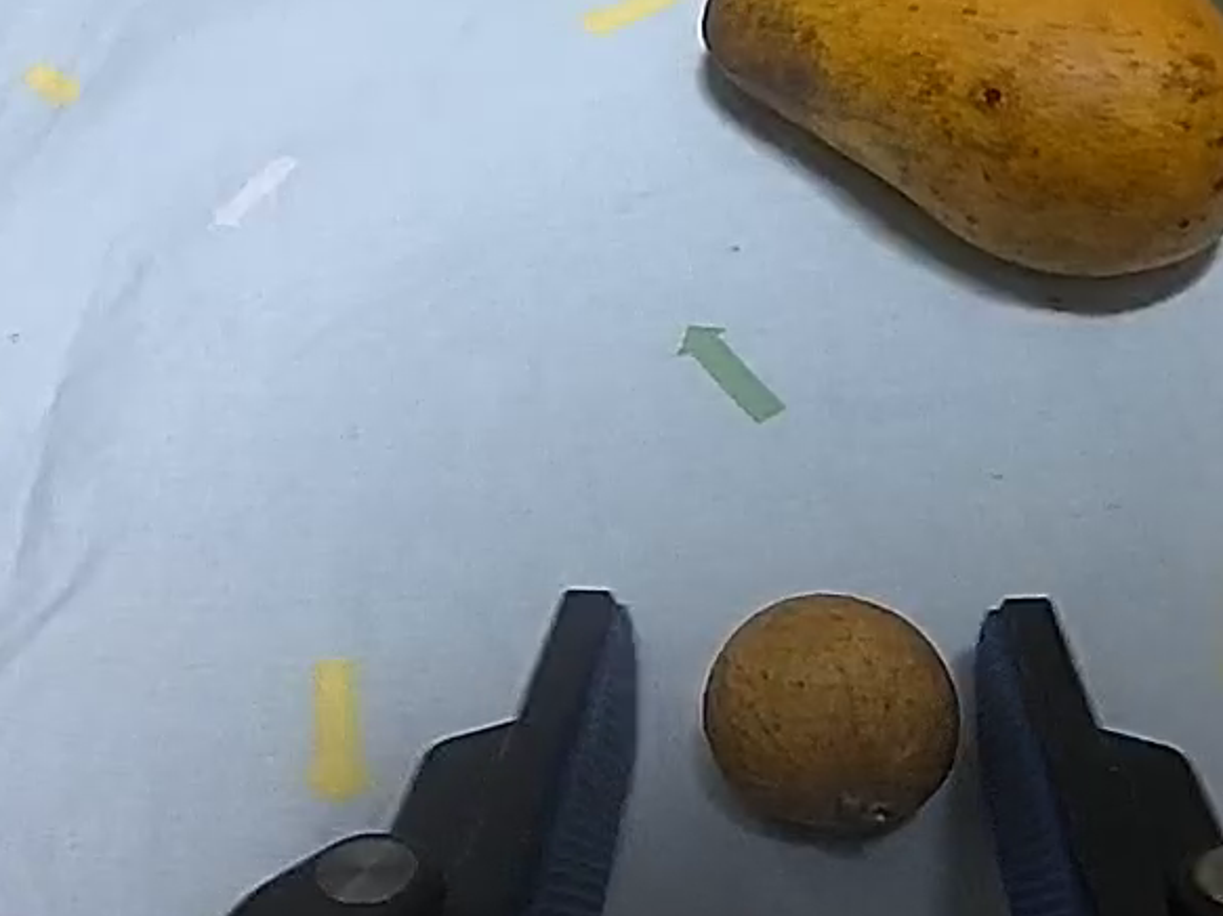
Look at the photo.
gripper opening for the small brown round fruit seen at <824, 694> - 0.022 metres.
